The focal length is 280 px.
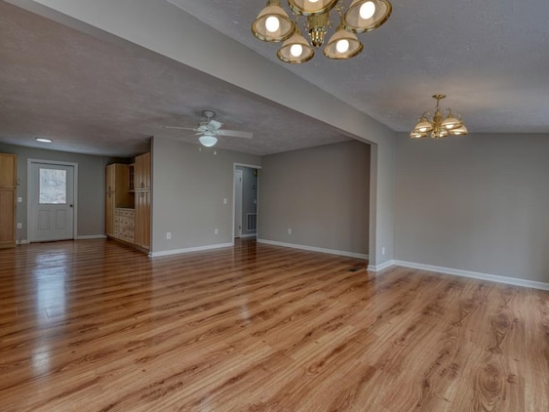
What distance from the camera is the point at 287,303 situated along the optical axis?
10.4 ft

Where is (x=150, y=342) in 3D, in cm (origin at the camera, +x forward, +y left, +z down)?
(226, 101, 111)

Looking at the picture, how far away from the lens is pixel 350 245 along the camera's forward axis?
5717 mm

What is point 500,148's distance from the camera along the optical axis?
13.8 ft

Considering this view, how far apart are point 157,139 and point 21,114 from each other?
1.97 metres

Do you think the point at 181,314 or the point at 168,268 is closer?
the point at 181,314

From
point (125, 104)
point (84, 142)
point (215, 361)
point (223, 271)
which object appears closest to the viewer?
point (215, 361)

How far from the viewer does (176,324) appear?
2582 millimetres

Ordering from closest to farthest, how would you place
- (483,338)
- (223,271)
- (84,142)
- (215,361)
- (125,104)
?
(215,361)
(483,338)
(125,104)
(223,271)
(84,142)

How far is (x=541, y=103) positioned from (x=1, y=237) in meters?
9.28

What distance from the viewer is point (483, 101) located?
3.03 m

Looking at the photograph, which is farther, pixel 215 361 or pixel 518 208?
pixel 518 208

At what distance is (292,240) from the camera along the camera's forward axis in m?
6.75

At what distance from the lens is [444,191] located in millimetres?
4638

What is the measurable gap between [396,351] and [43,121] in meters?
5.65

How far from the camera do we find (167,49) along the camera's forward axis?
1779 millimetres

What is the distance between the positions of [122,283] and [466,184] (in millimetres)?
5313

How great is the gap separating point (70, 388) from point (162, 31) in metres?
2.28

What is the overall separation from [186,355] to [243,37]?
2.45m

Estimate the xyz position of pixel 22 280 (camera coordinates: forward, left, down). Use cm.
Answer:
(376, 343, 102)

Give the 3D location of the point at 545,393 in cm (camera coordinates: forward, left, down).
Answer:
(179, -172, 119)

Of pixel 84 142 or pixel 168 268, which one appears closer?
pixel 168 268

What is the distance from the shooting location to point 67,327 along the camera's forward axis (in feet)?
8.06
